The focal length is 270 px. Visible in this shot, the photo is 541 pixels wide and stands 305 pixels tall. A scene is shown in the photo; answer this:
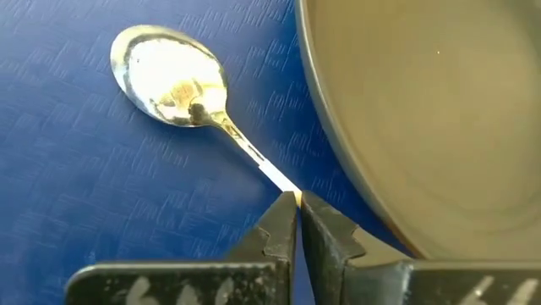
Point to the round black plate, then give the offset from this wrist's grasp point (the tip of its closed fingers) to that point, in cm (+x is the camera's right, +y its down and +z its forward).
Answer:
[423,110], offset (7.6, -4.5, 4.6)

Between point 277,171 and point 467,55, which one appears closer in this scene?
point 277,171

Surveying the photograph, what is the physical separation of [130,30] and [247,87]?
5.5 cm

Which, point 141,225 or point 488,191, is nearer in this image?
point 141,225

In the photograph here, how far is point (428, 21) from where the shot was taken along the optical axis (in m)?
0.166

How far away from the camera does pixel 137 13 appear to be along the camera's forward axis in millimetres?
124

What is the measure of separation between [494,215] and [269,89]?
14.8cm

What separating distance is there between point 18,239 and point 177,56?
0.090 metres

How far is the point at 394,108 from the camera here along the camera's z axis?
0.149 meters

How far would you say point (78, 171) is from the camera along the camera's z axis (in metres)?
0.106

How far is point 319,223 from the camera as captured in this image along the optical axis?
0.253 ft

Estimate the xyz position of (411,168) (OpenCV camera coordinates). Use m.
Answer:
(0.074, 0.007, 0.146)

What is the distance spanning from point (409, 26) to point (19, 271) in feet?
0.711

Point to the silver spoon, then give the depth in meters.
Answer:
(172, 78), 0.115 meters

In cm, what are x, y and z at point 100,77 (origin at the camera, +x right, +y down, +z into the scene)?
(-7.3, -3.3, 11.5)

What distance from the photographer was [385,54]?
152 millimetres

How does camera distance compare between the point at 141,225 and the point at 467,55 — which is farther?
the point at 467,55

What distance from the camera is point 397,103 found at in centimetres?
15.0

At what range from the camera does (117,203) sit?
10.8cm

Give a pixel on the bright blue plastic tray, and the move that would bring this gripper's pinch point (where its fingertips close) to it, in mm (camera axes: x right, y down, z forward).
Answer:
(76, 186), offset (-86, -7, -5)
